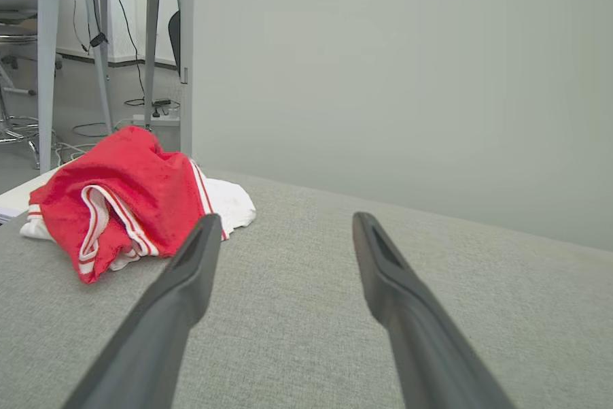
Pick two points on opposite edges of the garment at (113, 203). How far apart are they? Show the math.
Actual size ≈ 19.1 cm
Edges: (21, 233), (203, 174)
Apparent size = sqrt((203 - 21)^2 + (233 - 174)^2) = 191 px
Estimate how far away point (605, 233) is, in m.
0.63
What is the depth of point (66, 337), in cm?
23.6
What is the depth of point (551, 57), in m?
0.53
